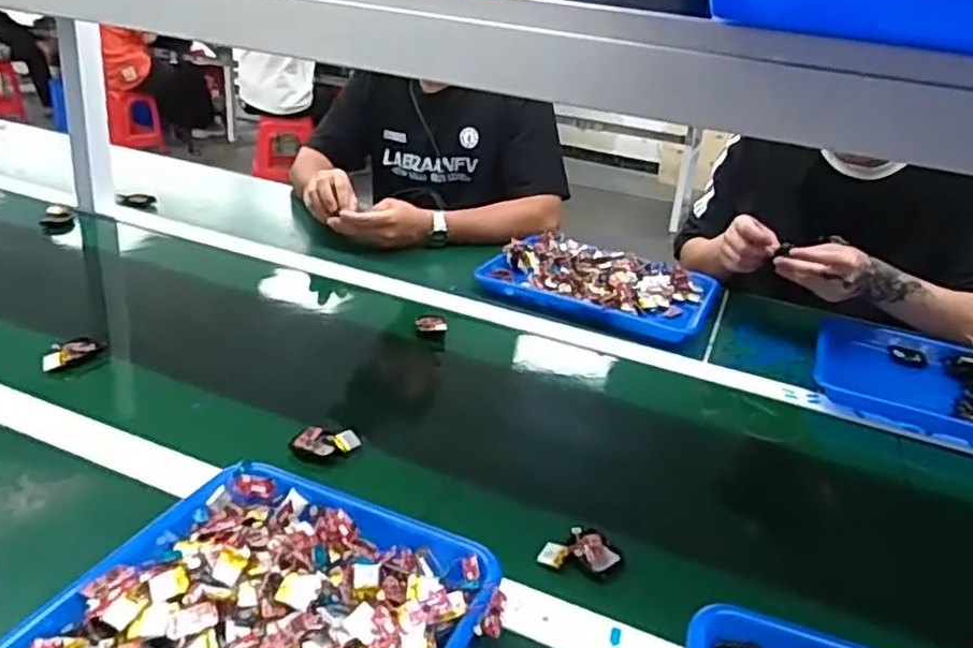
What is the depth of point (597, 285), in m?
0.970
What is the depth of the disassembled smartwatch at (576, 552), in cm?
54.8
